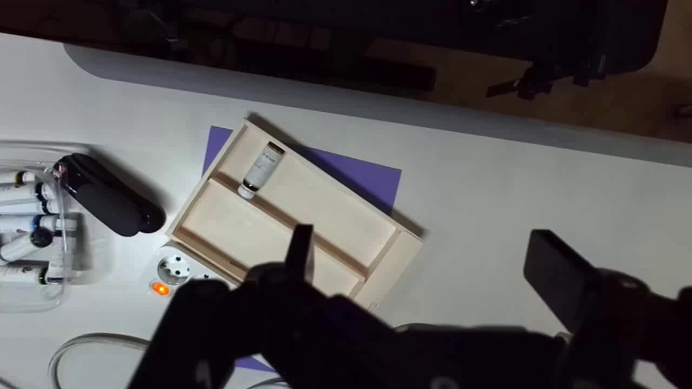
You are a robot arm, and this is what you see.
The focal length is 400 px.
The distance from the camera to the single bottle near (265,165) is 49.6 centimetres.
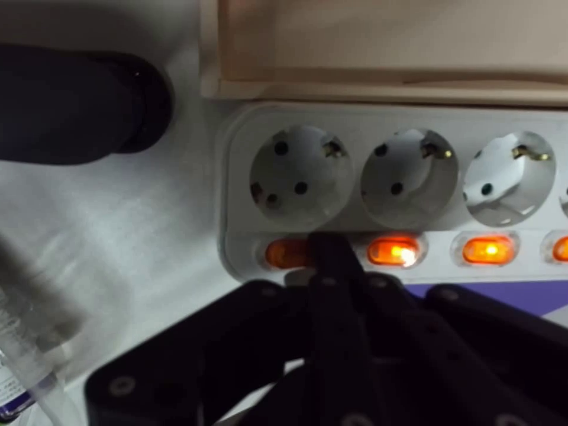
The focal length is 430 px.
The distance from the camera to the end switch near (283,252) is 16.9 centimetres.
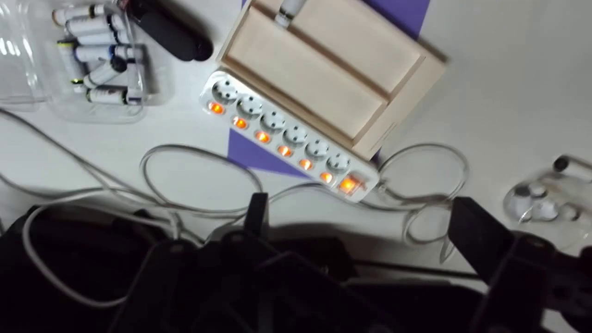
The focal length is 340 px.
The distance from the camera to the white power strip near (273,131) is 53.9 centimetres.
